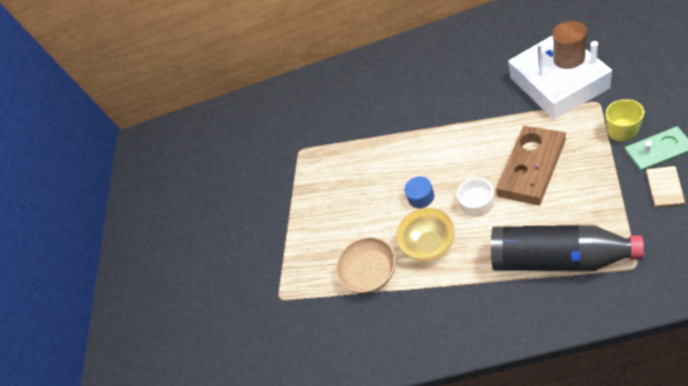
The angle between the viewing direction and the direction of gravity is 40 deg.
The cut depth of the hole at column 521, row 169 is 1.3 centimeters.
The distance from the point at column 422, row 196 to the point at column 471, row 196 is 7.4 centimeters.
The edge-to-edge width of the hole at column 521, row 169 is 1.9 centimeters.
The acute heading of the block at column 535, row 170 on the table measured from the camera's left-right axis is 62 deg.
